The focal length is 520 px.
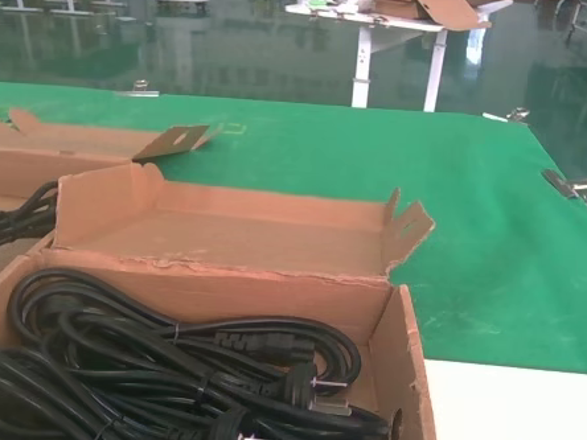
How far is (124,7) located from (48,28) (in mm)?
875

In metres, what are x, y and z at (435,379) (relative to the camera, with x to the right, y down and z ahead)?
(0.089, 0.100, 0.316)

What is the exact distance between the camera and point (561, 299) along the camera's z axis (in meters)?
0.392

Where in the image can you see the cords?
[151, 389]

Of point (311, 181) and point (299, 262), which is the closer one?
point (299, 262)

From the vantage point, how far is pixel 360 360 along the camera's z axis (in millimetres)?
304

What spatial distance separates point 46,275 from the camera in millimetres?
322

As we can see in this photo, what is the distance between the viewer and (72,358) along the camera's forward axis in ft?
0.931

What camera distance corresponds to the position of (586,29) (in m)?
4.716

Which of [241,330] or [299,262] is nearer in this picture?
[241,330]

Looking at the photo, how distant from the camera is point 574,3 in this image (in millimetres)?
5054

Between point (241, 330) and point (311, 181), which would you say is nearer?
point (241, 330)

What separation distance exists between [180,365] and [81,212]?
0.554 ft

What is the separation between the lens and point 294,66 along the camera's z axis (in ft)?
12.141

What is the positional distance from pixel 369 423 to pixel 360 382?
0.056 m

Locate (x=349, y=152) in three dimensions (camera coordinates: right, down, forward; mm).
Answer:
(70, -83, 650)

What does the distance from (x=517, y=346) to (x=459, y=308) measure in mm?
51

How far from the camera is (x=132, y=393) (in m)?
0.270
